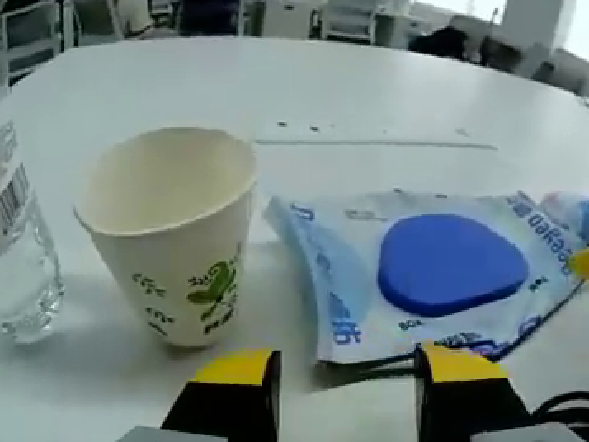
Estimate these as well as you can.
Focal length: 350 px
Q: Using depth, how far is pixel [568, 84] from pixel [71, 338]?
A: 264 centimetres
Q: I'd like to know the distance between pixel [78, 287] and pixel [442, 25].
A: 358 centimetres
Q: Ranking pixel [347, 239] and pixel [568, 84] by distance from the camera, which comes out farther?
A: pixel [568, 84]
